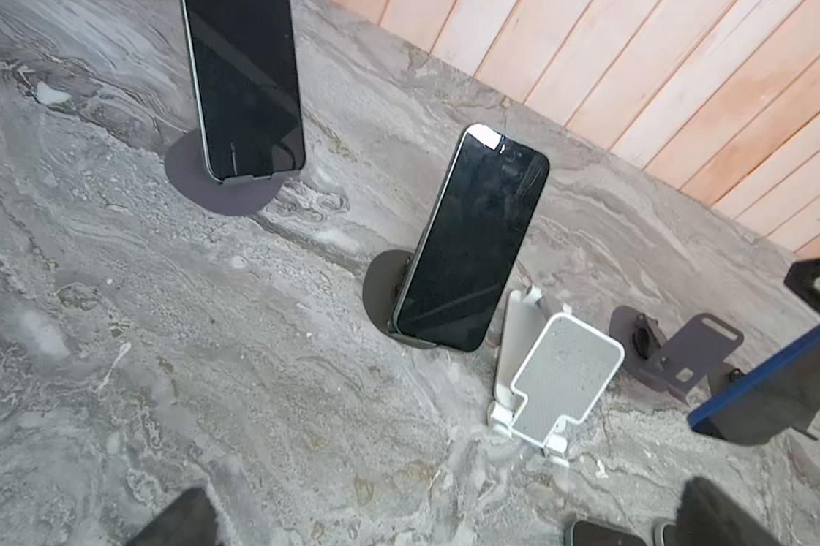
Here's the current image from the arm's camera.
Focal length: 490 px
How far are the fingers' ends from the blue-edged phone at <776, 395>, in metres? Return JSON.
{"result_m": 0.291}
